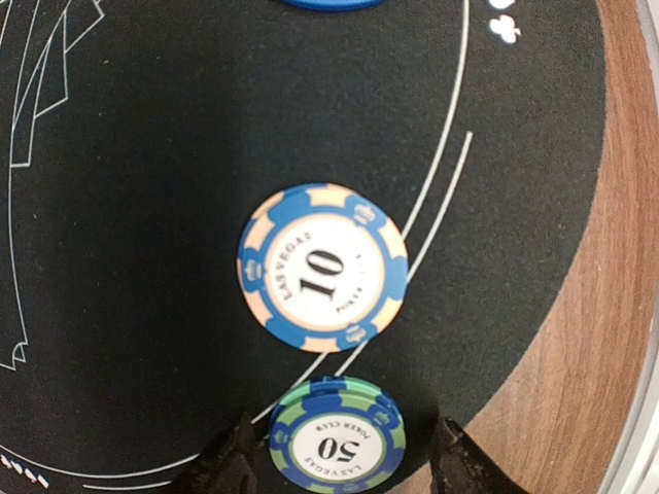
The blue disc located at (x=323, y=256) — depth in millimetres? A rough figure will do. -> About 80 millimeters.
Quick check: width of the blue disc located at (x=323, y=256) in millimetres? A rough figure will do. -> Approximately 40 millimeters.
